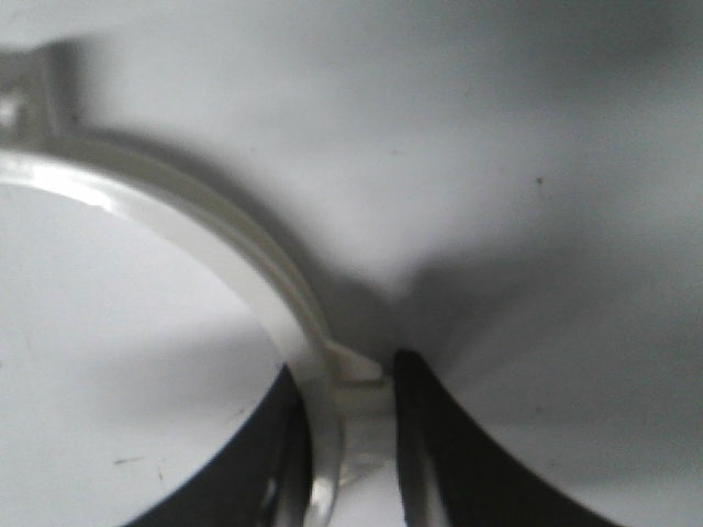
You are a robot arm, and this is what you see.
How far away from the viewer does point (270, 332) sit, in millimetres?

109 mm or so.

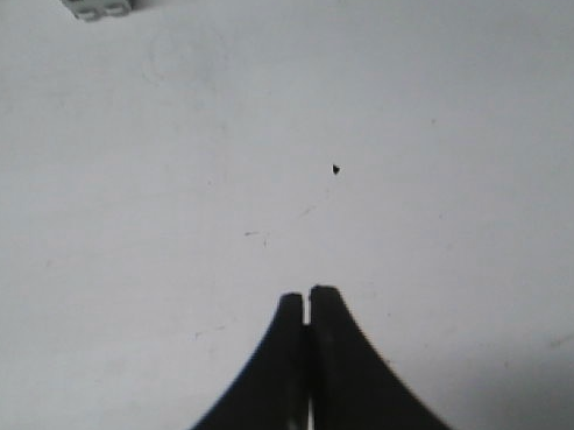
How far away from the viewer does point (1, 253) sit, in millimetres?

320 mm or so.

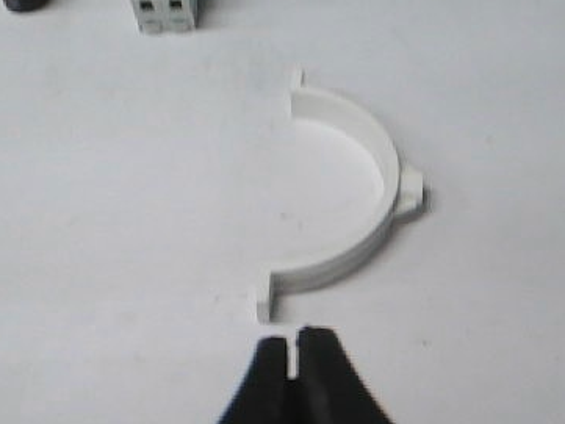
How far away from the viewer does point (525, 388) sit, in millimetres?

326 mm or so.

